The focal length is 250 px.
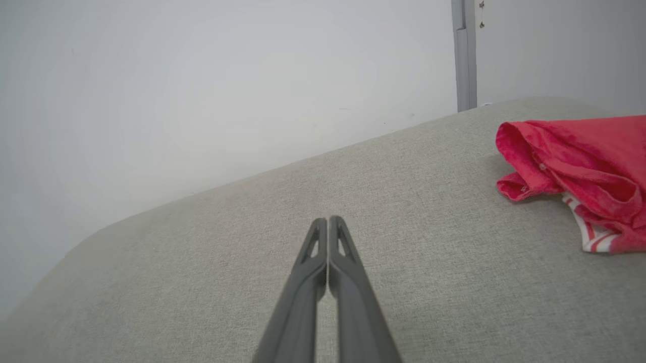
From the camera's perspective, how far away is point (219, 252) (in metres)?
0.319

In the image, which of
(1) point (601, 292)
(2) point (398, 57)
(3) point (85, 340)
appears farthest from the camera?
(2) point (398, 57)

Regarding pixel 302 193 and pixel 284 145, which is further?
pixel 284 145

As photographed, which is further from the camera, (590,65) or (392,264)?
(590,65)

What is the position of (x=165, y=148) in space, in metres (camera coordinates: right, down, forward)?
(-0.403, -0.080, 0.637)

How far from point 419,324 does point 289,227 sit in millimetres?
175

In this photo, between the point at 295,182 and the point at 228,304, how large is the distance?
195 mm

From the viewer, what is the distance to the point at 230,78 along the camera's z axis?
21.57 inches

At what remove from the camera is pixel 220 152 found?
645 mm

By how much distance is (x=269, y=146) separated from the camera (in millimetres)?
639

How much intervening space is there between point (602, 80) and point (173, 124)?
1.051m

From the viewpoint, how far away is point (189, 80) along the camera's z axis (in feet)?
1.795

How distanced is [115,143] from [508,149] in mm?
812

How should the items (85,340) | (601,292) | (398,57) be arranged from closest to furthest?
(601,292) < (85,340) < (398,57)

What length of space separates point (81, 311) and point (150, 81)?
0.457 m

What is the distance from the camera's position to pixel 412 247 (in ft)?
0.761

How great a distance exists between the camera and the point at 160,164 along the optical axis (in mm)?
663

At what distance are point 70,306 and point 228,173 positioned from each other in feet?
1.326

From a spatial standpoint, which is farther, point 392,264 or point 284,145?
point 284,145

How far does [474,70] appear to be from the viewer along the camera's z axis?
1.810ft

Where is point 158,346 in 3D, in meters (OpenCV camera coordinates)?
(-0.166, 0.169, 0.246)

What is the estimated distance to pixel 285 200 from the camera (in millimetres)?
360

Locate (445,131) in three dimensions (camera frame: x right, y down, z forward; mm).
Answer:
(186, -73, 377)
